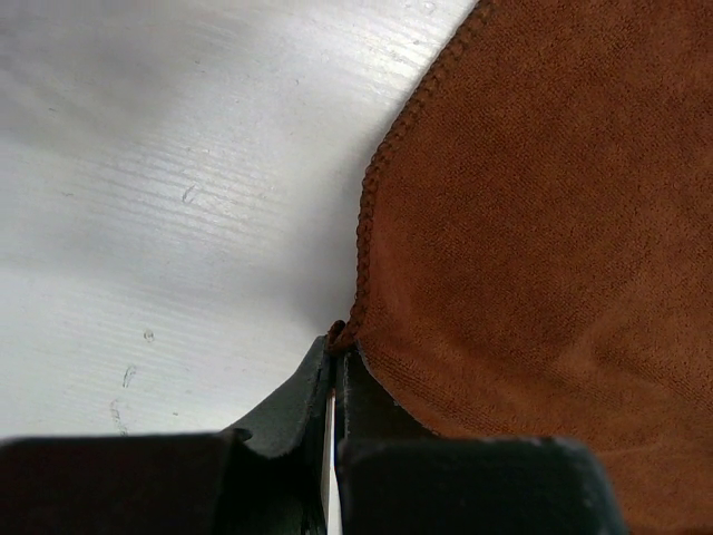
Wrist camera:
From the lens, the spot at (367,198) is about 0.155 metres away.
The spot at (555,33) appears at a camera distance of 0.142 metres.
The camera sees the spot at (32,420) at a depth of 0.185 metres.
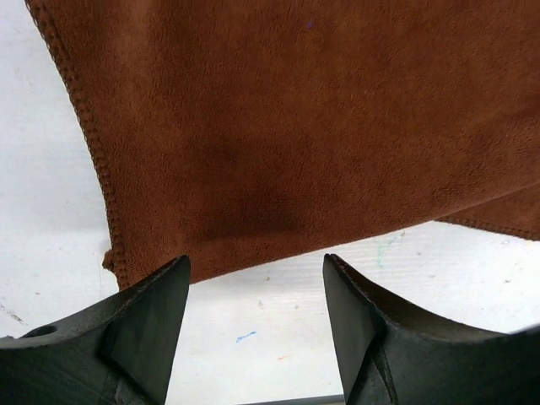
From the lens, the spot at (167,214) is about 0.169 metres away.
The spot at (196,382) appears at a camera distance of 0.247 metres.
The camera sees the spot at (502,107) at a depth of 0.157 metres.
